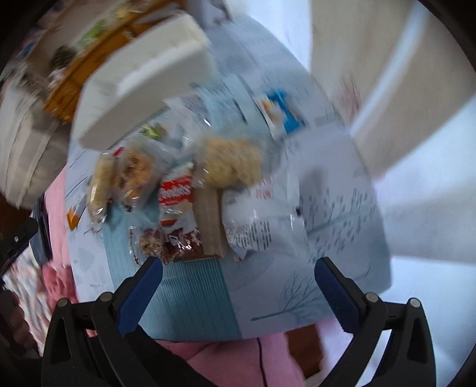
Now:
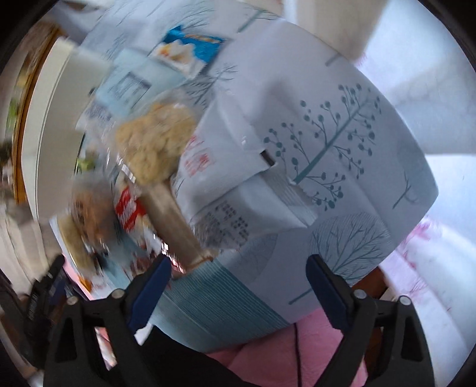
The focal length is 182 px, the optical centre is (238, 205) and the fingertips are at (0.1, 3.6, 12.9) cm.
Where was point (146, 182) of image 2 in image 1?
[211, 182]
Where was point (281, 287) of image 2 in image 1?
[254, 303]
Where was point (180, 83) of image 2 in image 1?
[266, 136]
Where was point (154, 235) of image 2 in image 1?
[193, 219]
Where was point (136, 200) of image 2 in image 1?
[191, 189]
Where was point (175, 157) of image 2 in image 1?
[239, 180]
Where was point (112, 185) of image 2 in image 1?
[176, 166]
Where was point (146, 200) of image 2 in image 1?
[198, 193]
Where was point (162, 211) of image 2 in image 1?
[205, 207]
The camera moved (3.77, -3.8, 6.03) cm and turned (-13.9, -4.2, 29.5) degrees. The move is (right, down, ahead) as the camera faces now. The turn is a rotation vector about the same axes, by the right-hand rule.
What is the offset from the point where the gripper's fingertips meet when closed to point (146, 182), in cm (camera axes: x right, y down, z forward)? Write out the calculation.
Match in image 1: (211, 182)
Lens distortion: too large to triangulate
Depth by eye ≈ 13.7 cm
Right of the camera ≈ -7.6 cm
Down from the camera ≈ -1.9 cm
From the fingertips = (right, down, depth) - fingertips = (-7.6, -1.9, 13.7) - (0.1, 3.6, 12.9) = (-7.7, -5.5, 0.8) cm
Is that point where the fingertips would close? no
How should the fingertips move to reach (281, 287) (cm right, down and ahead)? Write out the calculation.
Match in image 1: (254, 303)
Lens distortion: large, but it mostly cancels out here
Corrected for the turn = (254, 303) rotated by (13.9, 4.2, -29.5) degrees = (298, 233)
Shift in y = 233 - 287 = -54 px
Pixels from centre = 233 - 205 = 28 px
Depth = (focal length · move down - pixels from centre · move ahead) / shift = (182 · (-3.8) - 28 · 6.03) / (-54) = (-691.6 - 168.84) / (-54) = -860.44 / (-54) = 15.9 cm
Right of the camera ≈ 4.1 cm
Down from the camera ≈ 7.9 cm
From the fingertips = (right, down, depth) - fingertips = (4.1, 7.9, 15.9) - (0.1, 3.6, 12.9) = (4.0, 4.3, 3.0) cm
Is that point where the fingertips would close? no
